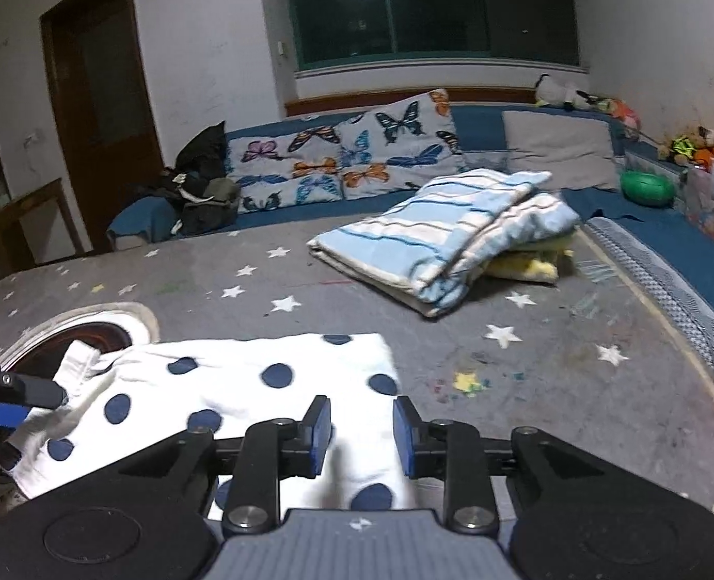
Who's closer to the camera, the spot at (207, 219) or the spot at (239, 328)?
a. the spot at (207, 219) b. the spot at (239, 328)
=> b
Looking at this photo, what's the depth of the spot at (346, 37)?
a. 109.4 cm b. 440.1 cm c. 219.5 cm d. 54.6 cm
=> c
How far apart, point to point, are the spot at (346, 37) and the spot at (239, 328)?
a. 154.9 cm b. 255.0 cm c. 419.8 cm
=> b
